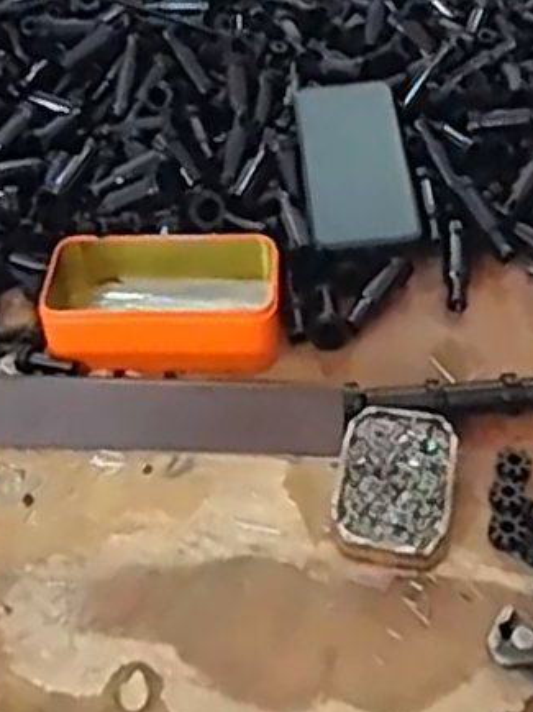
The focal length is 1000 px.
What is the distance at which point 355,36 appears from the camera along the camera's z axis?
0.783 m

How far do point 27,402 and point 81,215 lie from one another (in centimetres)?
13.9

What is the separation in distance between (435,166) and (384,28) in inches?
5.53

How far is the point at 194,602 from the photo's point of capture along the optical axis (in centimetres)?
53.1

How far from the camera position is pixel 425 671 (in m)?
0.502

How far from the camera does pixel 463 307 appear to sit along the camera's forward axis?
25.78 inches

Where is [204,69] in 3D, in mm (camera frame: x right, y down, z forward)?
(-50, -230, 780)

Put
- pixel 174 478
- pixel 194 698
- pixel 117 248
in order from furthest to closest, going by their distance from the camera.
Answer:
pixel 117 248 > pixel 174 478 > pixel 194 698

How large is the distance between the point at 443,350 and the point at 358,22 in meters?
0.330

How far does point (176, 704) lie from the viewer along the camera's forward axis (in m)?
0.497

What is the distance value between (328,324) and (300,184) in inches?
4.77

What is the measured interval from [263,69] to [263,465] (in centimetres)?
33.9

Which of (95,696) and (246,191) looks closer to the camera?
(95,696)

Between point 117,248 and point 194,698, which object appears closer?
point 194,698

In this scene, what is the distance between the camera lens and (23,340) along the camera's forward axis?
25.07 inches

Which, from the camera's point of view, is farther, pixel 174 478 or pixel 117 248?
pixel 117 248

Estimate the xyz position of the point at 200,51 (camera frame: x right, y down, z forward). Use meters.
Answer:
(-0.053, -0.246, 0.785)

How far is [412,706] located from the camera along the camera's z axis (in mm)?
491

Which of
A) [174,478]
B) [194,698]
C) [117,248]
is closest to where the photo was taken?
[194,698]

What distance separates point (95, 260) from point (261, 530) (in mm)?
217

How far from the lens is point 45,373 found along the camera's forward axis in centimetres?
62.7

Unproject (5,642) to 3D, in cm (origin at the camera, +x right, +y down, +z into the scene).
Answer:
(-12.7, 13.7, 51.7)

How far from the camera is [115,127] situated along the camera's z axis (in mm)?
749
